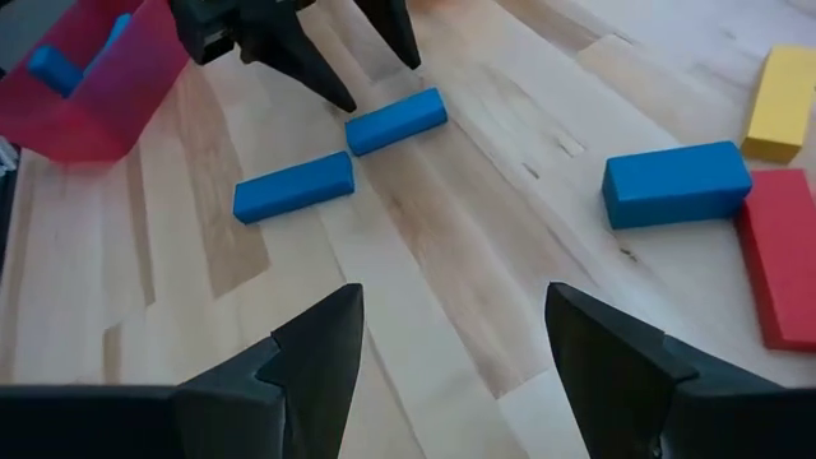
Does the left half of the photo contain more or less of the red bar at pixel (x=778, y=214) than the right half?
Answer: less
In normalised coordinates running from -1 at the left edge to +1 at the right edge, is the red bar's horizontal coordinate negative or positive?
Answer: positive
In a horizontally flipped, selfie-style version of this photo, is the blue brick at pixel (x=676, y=185) on the right or left?
Answer: left
Which of the yellow block at pixel (x=778, y=125) or the red bar leaves more empty space between itself and the top of the image?
Answer: the red bar
Would a gripper starting at the left edge of the image have more or less risk of hitting the blue brick at pixel (x=676, y=185) than one at the right edge?
Answer: less
